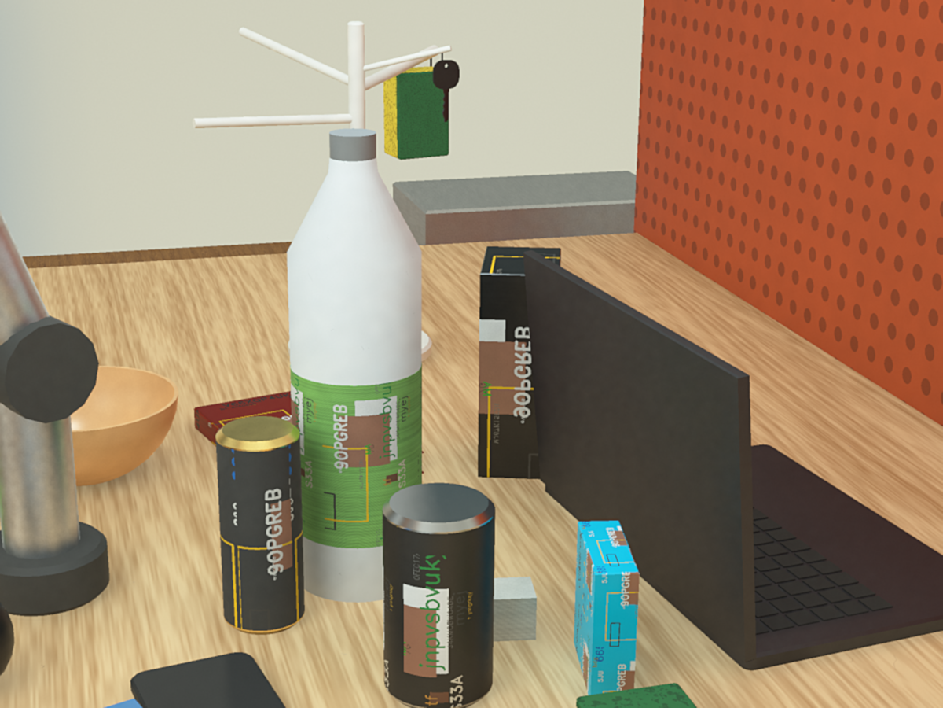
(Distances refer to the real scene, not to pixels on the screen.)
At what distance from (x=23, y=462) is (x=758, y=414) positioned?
2.221 ft

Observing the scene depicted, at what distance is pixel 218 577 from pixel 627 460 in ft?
0.97

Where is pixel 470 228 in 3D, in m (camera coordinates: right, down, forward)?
(-0.002, -0.181, 2.230)

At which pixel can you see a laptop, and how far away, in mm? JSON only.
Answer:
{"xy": [689, 488], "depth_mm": 974}

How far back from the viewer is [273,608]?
0.99 metres

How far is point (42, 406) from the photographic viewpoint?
97.9cm

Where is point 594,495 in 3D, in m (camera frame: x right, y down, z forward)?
(0.090, 0.104, 1.124)

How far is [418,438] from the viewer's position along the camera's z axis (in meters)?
1.04

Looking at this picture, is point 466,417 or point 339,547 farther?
point 466,417

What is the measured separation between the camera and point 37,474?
3.290ft

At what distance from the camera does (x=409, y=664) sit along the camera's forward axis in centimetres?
90.0

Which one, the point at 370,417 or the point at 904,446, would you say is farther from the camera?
the point at 904,446

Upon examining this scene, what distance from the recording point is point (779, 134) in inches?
64.25

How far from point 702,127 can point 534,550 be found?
33.20 inches

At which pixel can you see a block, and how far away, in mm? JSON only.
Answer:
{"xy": [514, 609], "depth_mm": 985}

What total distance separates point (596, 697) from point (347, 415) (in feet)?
0.82

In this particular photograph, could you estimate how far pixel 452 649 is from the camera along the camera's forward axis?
893 mm

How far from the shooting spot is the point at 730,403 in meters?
0.90

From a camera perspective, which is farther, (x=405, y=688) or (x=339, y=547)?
(x=339, y=547)
